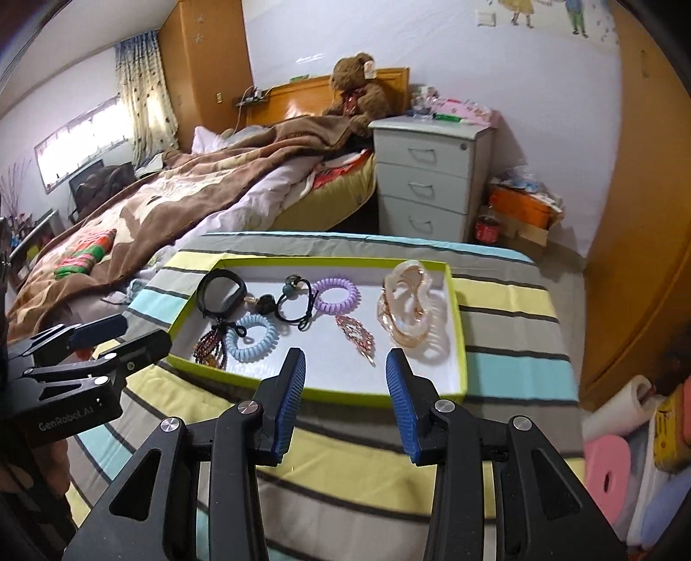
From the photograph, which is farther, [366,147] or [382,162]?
[366,147]

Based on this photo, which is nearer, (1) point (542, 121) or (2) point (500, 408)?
(2) point (500, 408)

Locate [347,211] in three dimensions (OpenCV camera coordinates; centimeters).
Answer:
(1.6, -29.9, 98.4)

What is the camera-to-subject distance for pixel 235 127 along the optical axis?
70.01 inches

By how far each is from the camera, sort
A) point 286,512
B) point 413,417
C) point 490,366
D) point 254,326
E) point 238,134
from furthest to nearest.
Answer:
point 238,134 > point 254,326 > point 490,366 > point 286,512 > point 413,417

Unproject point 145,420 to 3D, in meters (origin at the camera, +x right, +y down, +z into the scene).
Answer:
(-0.199, 0.131, 0.187)

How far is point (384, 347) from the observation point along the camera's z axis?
23.6 centimetres

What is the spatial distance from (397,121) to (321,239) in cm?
79.8

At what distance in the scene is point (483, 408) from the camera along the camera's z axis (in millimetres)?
179

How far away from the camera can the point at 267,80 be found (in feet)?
5.134

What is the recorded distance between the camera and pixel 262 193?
2.291ft

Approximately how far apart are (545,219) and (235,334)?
1.153 m

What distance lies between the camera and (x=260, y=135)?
3.765ft

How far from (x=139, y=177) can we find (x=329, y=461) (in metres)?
2.658

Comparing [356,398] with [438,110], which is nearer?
[356,398]

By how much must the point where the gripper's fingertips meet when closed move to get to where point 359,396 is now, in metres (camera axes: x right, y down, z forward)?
(0.010, 0.038, 0.047)

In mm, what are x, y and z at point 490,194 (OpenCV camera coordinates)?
(619, -400, 946)

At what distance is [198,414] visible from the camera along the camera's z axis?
0.646 feet

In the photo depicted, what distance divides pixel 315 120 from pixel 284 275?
1.009 m

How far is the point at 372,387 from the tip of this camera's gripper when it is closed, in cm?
9.3

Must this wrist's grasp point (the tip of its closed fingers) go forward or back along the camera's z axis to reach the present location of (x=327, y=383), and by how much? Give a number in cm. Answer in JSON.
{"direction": "forward", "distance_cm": 8.6}

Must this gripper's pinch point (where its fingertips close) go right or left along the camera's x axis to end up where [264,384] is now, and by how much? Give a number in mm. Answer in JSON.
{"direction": "left", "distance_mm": 30}

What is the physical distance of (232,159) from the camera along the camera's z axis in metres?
1.053

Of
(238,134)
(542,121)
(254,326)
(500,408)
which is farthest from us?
(238,134)

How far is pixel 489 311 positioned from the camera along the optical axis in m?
0.253

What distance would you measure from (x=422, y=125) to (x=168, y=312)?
3.049 ft

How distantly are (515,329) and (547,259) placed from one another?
3.929 ft
